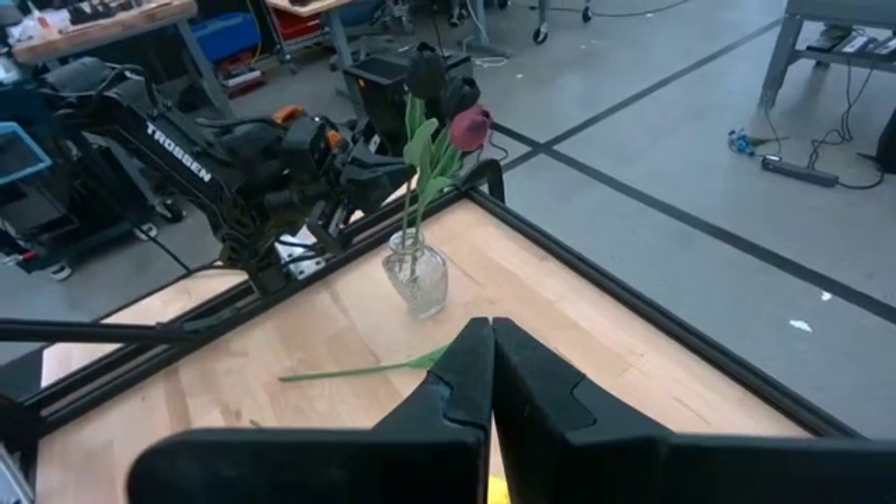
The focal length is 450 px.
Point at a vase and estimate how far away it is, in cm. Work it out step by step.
Location: (415, 265)
Opposite edges: (394, 287), (440, 256)
Span in pixels = √((440 - 394)² + (287 - 256)²) = 55 px
Actual span ≈ 7.4 cm
Distance = focal length × actual span / span in pixels = 450 × 7.4 / 55 = 60.5 cm
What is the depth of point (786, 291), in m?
1.574
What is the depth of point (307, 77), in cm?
382.9
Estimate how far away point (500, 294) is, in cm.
65.3
